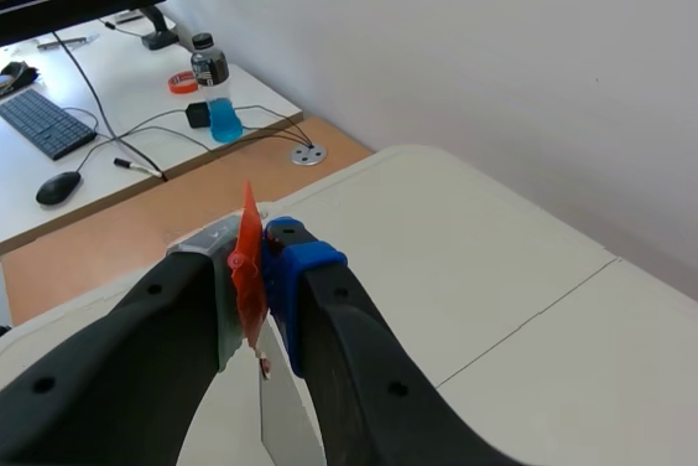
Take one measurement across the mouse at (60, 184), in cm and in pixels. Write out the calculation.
Physical size ~ 9.2 cm
Opposite edges: (42, 204), (74, 171)
Apparent size = sqrt((74 - 42)**2 + (204 - 171)**2) = 46 px
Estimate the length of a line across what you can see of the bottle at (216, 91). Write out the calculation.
Physical size ~ 22.6 cm
Opposite edges: (200, 33), (231, 140)
Apparent size = sqrt((231 - 200)**2 + (140 - 33)**2) = 111 px
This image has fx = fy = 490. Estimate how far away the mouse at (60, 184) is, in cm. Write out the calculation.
Depth = focal length * physical size / apparent size = 490 * 9.2 / 46 = 98.0 cm
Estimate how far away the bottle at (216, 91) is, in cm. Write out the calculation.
Depth = focal length * physical size / apparent size = 490 * 22.6 / 111 = 99.8 cm
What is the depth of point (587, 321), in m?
0.397
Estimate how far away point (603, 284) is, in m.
0.421
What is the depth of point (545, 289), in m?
0.424
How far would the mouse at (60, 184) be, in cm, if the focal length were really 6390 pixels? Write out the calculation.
Depth = focal length * physical size / apparent size = 6390 * 9.2 / 46 = 1278.0 cm
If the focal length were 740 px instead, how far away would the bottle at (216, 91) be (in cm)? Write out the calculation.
Depth = focal length * physical size / apparent size = 740 * 22.6 / 111 = 150.7 cm
